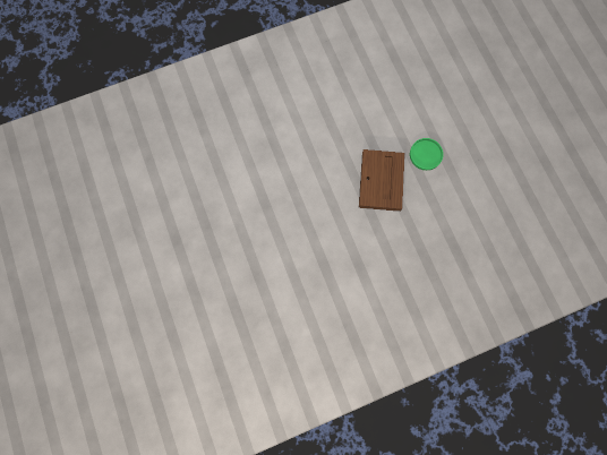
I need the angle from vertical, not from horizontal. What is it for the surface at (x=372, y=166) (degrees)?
90 degrees

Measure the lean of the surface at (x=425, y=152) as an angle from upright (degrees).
90 degrees

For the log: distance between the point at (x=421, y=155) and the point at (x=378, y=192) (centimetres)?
10.8 cm

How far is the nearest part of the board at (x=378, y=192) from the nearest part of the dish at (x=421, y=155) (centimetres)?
1.2 cm

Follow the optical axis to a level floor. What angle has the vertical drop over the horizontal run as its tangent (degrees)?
80 degrees

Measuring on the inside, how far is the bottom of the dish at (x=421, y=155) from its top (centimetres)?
0.7 cm

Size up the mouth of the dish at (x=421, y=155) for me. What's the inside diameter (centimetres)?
5.3 cm

